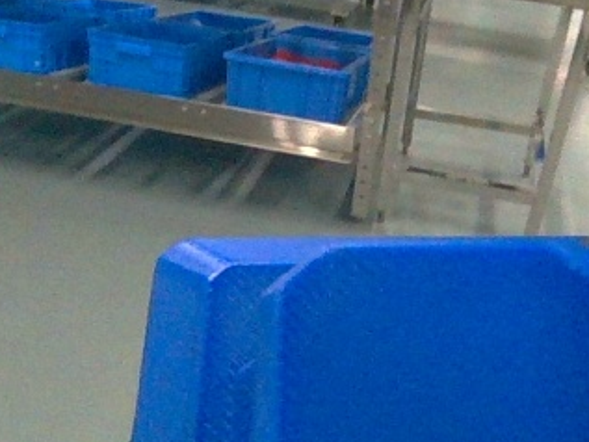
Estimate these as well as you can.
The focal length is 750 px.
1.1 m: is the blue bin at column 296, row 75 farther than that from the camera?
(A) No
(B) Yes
(B)
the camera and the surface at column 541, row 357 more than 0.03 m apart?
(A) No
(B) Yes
(B)
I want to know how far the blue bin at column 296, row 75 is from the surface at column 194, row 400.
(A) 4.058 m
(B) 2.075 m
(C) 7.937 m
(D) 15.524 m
(B)
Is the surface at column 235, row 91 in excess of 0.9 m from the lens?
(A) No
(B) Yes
(B)
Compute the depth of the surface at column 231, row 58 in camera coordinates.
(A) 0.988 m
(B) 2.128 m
(B)
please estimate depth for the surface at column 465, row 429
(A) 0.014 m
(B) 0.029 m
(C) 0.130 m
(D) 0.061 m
(D)
